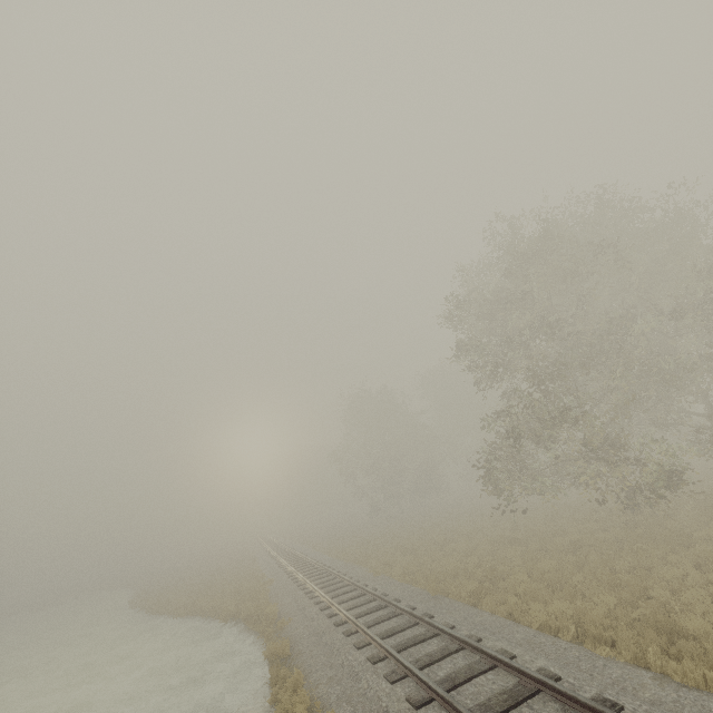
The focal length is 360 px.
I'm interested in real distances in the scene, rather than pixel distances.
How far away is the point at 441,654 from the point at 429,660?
1.10 feet

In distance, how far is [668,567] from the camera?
1122 centimetres

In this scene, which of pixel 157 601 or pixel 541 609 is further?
pixel 157 601

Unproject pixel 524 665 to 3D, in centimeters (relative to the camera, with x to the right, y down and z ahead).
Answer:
(345, 636, 734)

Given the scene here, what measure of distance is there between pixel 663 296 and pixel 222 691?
27186 millimetres

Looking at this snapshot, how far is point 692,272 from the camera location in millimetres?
16250

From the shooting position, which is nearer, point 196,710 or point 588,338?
point 196,710

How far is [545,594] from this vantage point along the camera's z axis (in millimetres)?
11344

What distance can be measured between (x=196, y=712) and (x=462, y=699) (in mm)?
8821

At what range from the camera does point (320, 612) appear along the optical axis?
46.5 feet

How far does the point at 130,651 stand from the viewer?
19.0m

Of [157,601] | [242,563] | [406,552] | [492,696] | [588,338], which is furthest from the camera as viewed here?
[242,563]

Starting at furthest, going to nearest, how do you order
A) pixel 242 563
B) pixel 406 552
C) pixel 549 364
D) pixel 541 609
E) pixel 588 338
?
pixel 242 563 > pixel 406 552 > pixel 549 364 > pixel 588 338 > pixel 541 609

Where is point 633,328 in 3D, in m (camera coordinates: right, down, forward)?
(12.01, -1.23, 15.46)

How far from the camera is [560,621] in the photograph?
30.4 ft

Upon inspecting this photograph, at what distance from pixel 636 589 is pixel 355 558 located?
18.1m

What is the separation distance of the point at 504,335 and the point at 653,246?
8.43m

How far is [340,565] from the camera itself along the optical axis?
76.6 ft

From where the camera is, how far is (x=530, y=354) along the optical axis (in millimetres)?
17641

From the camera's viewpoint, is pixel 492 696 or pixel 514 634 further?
pixel 514 634

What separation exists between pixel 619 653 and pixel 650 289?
59.2 feet
